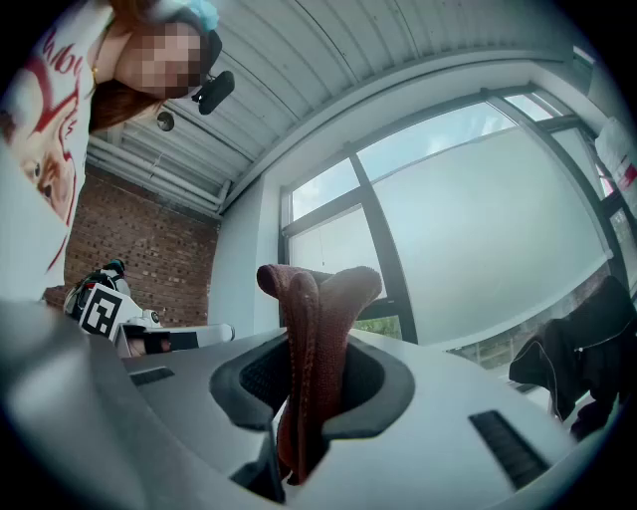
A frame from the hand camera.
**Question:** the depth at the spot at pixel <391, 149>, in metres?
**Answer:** 1.114

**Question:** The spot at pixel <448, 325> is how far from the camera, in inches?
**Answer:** 23.9

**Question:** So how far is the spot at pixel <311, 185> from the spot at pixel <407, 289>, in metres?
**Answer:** 1.394

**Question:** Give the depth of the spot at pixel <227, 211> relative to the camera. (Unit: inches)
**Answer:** 82.5

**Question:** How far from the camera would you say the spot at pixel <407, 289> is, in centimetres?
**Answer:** 73.3

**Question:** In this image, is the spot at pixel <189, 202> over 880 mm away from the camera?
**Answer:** yes

